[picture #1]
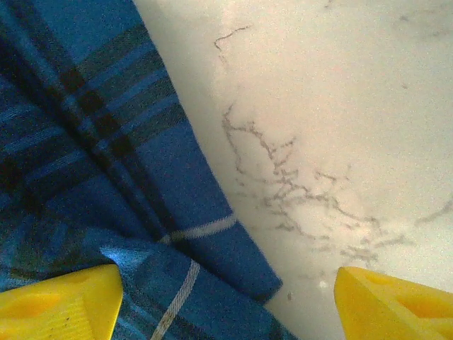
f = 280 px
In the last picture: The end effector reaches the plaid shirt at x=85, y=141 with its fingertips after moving 55 millimeters left, 38 millimeters up and 30 millimeters forward.
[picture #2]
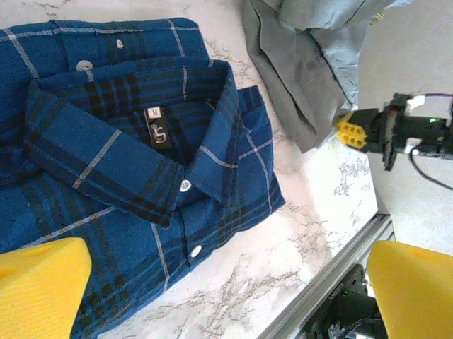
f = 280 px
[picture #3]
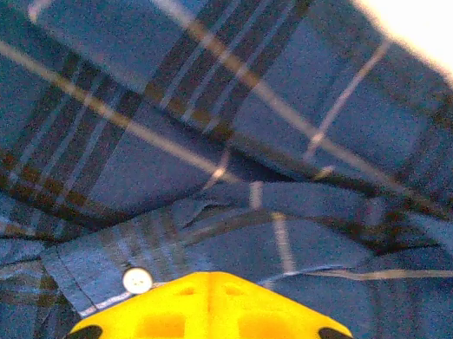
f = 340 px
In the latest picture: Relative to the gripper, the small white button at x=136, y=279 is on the left.
